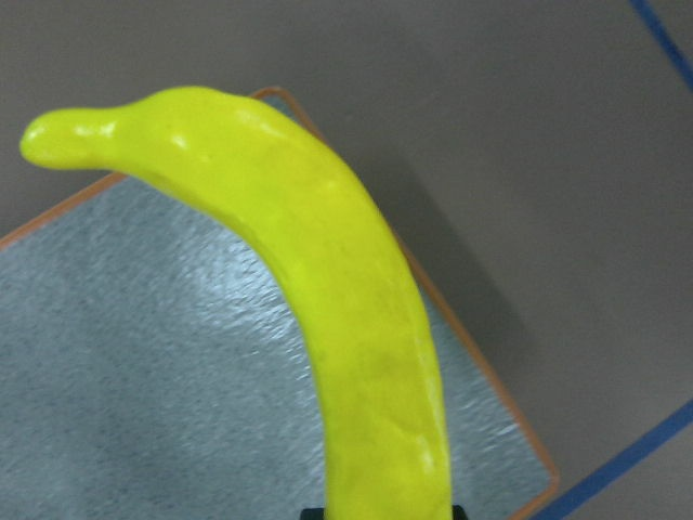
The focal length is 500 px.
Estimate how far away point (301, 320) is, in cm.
14.3
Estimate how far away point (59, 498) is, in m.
0.200
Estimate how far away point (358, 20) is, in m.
0.287
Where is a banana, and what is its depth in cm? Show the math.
Pixel: (218, 151)
Edges: (136, 102), (450, 475)
Span in the image = √((450 - 136)² + (475 - 102)²) = 488 px
True span ≈ 13.5 cm
Depth = focal length · true span / span in the image = 500 · 13.5 / 488 = 13.8 cm
